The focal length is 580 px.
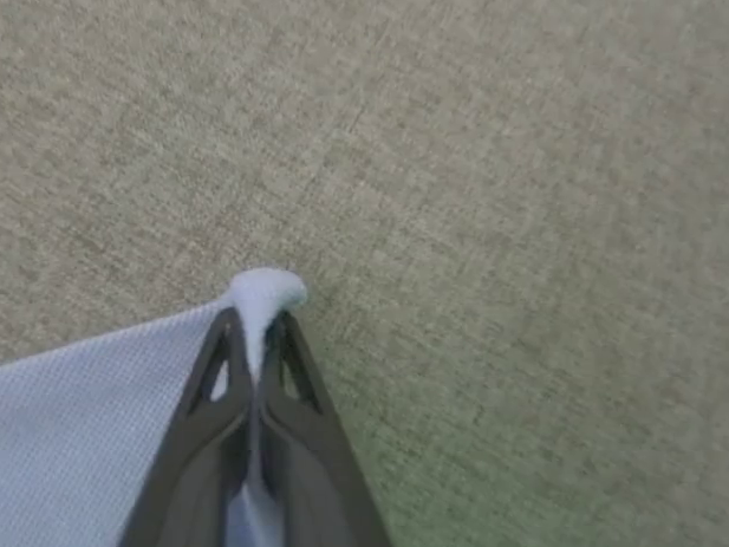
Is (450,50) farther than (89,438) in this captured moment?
Yes

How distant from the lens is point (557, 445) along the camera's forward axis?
13.4 cm

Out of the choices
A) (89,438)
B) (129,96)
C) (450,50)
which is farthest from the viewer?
(450,50)

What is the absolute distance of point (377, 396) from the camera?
0.127 m

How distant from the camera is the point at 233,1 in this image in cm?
13.8

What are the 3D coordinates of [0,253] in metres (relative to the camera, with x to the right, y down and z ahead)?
(-0.077, -0.004, 0.112)

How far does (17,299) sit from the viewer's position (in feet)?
0.365

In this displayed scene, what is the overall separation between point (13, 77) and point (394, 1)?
0.312ft

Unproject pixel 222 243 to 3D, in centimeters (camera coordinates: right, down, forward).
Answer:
(-3.1, -0.6, 12.5)

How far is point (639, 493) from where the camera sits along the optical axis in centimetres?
13.6

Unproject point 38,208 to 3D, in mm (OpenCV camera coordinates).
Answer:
(-70, -14, 116)

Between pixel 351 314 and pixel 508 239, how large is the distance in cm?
4.1

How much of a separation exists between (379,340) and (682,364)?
0.069 meters

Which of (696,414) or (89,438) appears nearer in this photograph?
(89,438)

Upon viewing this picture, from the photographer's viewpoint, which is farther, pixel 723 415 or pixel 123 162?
pixel 723 415

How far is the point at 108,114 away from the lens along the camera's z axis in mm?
124

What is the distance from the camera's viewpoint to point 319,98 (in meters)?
0.138

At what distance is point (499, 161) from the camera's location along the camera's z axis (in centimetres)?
14.5

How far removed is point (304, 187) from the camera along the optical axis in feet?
0.435

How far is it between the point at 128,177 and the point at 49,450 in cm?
5.9

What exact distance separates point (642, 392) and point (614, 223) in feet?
0.126

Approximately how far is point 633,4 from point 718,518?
12.5 cm

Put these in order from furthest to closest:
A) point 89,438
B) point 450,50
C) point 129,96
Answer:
point 450,50 → point 129,96 → point 89,438
